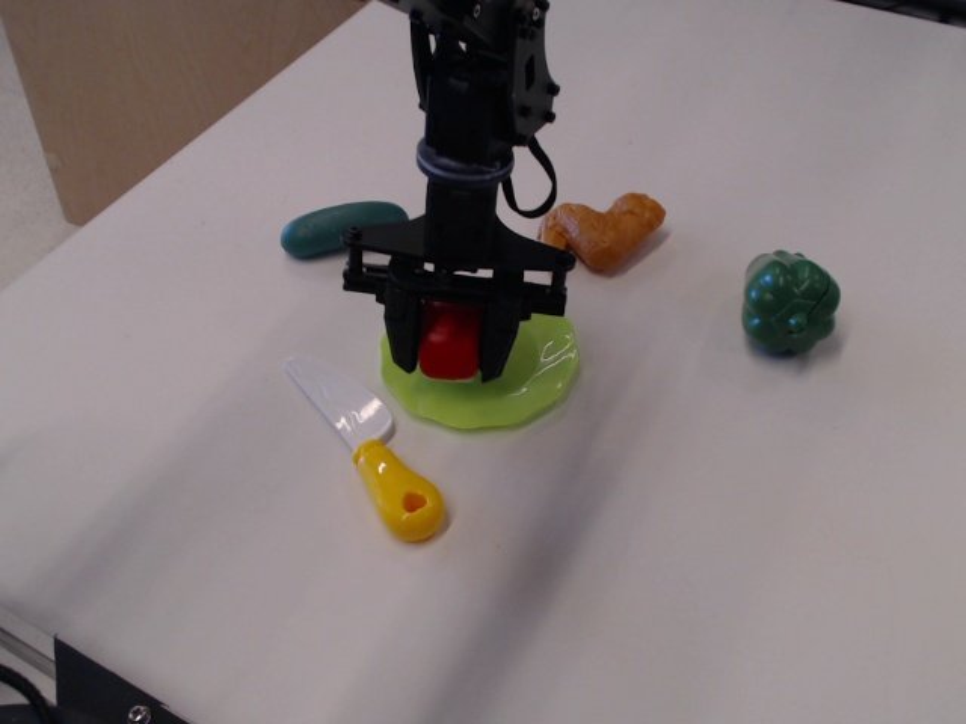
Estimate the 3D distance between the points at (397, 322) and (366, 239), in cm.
4.0
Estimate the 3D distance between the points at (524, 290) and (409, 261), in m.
0.054
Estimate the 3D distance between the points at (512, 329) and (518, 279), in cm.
2.3
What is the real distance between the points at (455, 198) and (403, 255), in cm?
3.8
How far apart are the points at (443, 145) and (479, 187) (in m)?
0.022
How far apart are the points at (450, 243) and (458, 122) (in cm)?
5.5
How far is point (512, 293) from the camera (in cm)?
40.4
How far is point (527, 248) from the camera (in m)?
0.406
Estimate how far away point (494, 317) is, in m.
0.408
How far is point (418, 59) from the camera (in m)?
0.348
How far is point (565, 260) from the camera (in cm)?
40.2
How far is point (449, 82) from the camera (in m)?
0.345
